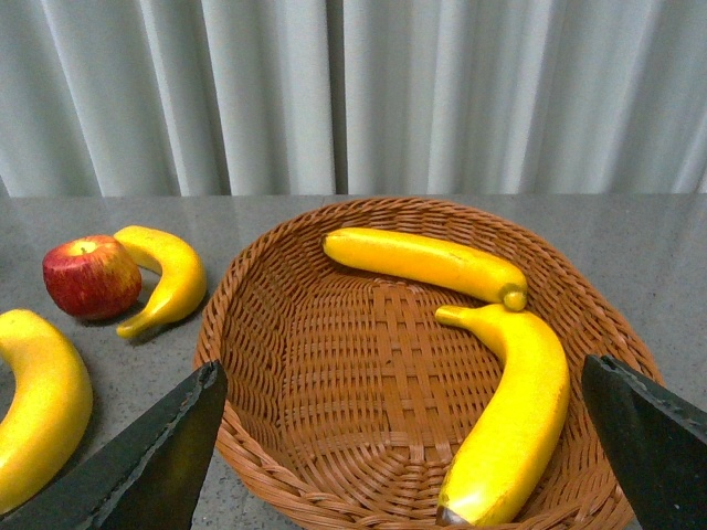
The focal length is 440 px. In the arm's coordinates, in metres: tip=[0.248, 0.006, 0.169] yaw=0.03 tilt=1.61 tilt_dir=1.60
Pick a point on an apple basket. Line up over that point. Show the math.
Apple basket: at (357, 396)
Spot straight below the gripper: below the picture
Offset right in the picture ≈ -0.011 m
Offset up in the picture ≈ 0.136 m
Picture right, in the arm's axes = (cos(yaw), sin(yaw)) = (cos(0.03), sin(0.03)) = (1.000, 0.030)
Picture up, in the arm's axes = (-sin(yaw), cos(yaw)) = (-0.030, 1.000)
Move = offset right * picture right + offset up * picture up = -0.011 * (1.000, 0.030) + 0.136 * (-0.030, 1.000) = (-0.015, 0.136) m
Target = tip + move = (0.248, 0.006) + (-0.015, 0.136) = (0.233, 0.142) m
Distance to move = sqrt((-0.015)^2 + 0.136^2) = 0.137 m
Lined up before the move (within 0.02 m)? 0.137 >= 0.02, so no
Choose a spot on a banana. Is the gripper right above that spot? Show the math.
Banana: at (42, 427)
Spot straight below the gripper: below the picture
Offset right in the picture ≈ -0.181 m
Offset up in the picture ≈ 0.090 m
Picture right, in the arm's axes = (cos(yaw), sin(yaw)) = (cos(0.03), sin(0.03)) = (1.000, 0.030)
Picture up, in the arm's axes = (-sin(yaw), cos(yaw)) = (-0.030, 1.000)
Move = offset right * picture right + offset up * picture up = -0.181 * (1.000, 0.030) + 0.090 * (-0.030, 1.000) = (-0.184, 0.085) m
Target = tip + move = (0.248, 0.006) + (-0.184, 0.085) = (0.064, 0.091) m
Distance to move = sqrt((-0.184)^2 + 0.085^2) = 0.203 m
Lined up (within 0.02 m)? 0.203 >= 0.02, so no
